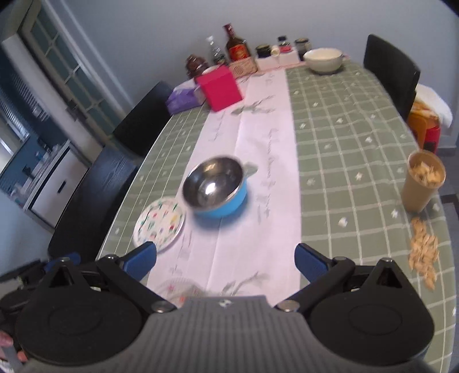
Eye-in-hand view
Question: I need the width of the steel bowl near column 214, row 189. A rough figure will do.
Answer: About 12 cm.

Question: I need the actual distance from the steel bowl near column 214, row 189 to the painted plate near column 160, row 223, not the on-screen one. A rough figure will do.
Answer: About 16 cm.

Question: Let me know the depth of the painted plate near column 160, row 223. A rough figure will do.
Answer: About 48 cm.

